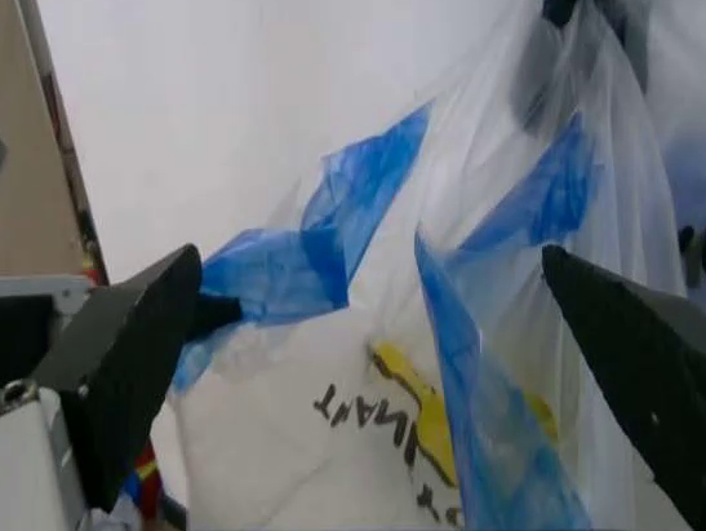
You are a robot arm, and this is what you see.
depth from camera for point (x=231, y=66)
452 mm

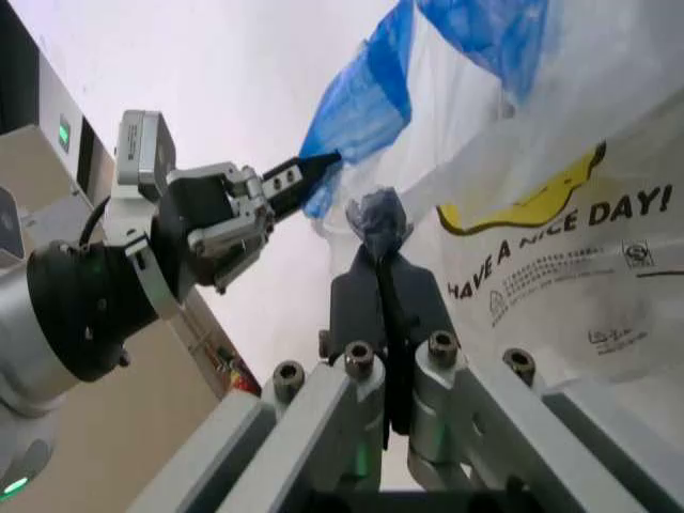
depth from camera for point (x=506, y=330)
457 mm

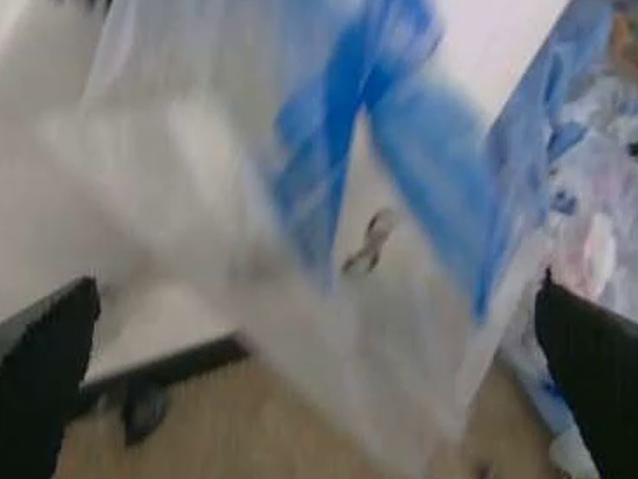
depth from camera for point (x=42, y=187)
365 mm

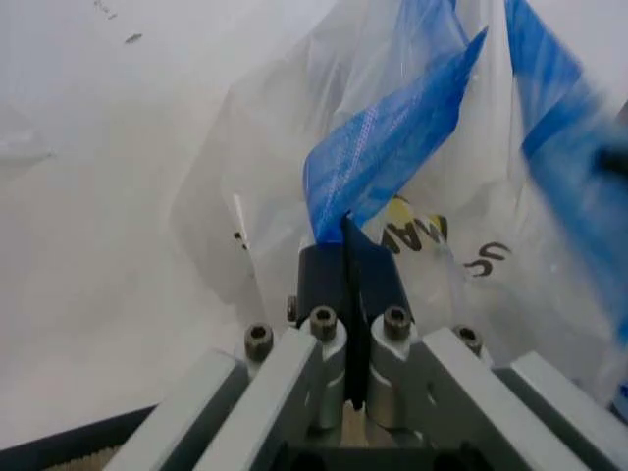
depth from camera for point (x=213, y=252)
349 mm

